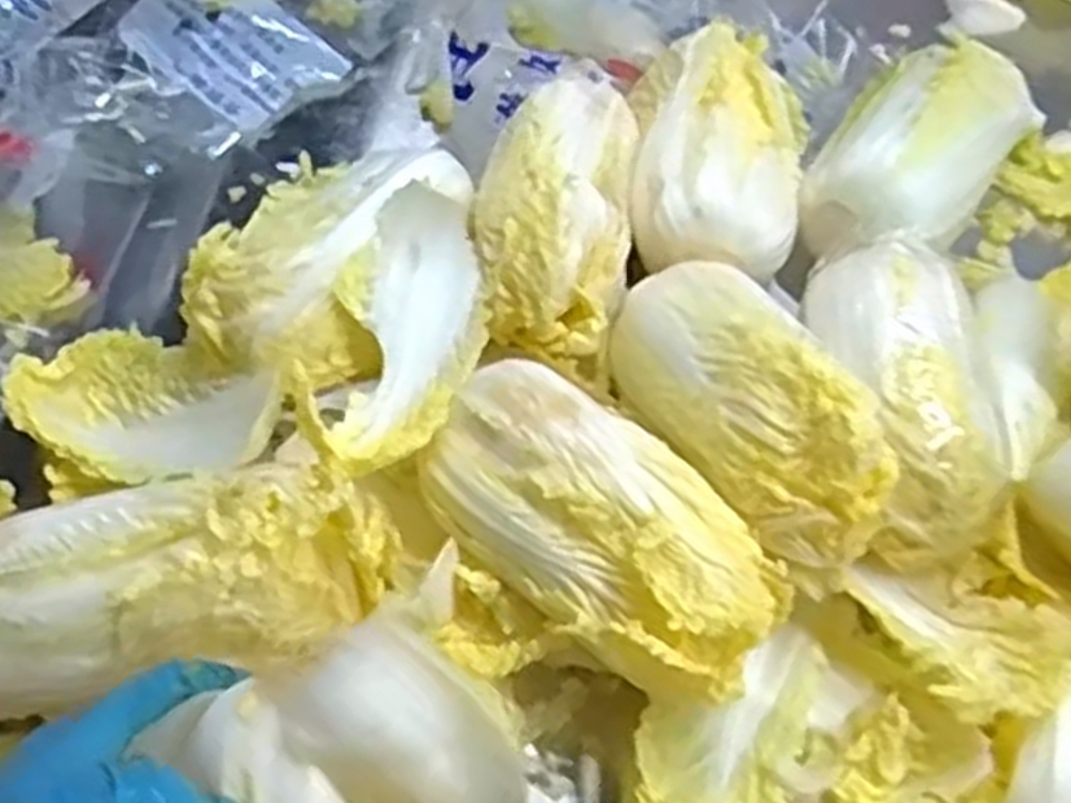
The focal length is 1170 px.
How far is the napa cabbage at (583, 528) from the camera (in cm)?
43.6
